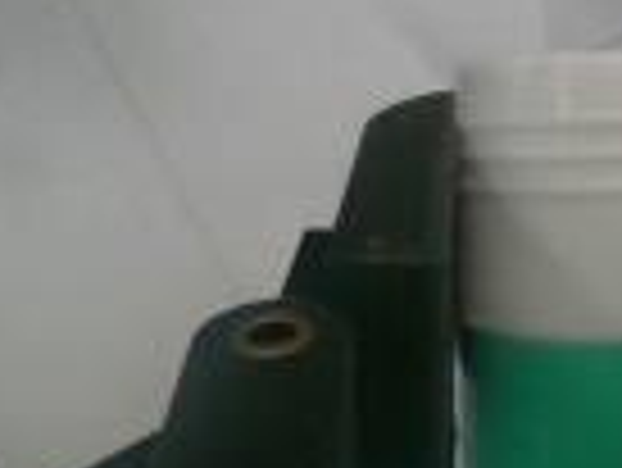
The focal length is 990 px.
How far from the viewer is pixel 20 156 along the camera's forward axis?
32.9 cm

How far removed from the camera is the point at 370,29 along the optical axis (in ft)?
1.074

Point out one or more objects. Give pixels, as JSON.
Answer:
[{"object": "white cap", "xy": [583, 329]}]

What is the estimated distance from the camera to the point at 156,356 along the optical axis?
0.275 m

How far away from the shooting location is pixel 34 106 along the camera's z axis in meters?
0.341

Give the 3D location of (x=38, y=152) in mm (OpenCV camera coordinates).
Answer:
(-83, -27, 329)

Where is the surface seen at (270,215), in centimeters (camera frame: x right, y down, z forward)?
(-1.0, -0.6, 29.2)

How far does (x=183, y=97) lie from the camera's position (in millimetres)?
328

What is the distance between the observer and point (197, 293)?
28.3cm

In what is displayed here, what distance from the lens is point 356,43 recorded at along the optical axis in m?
0.325

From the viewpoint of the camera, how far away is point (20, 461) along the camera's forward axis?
0.267 m

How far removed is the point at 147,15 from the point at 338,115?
90 millimetres
